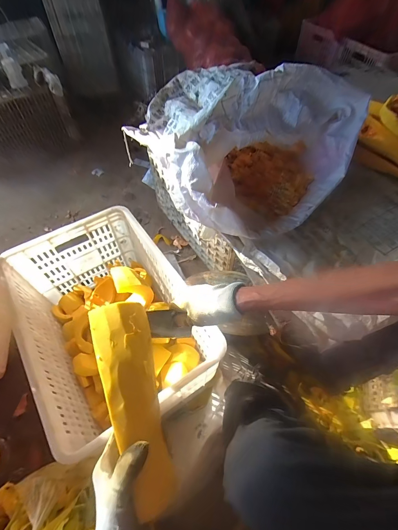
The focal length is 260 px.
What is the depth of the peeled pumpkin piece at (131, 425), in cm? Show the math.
Edges: (114, 303), (151, 521)
Physical size: about 27.5 cm
Apparent size = sqrt((151 - 114)^2 + (521 - 303)^2) = 221 px
Distance = focal length * physical size / apparent size = 260 * 27.5 / 221 = 32.4 cm
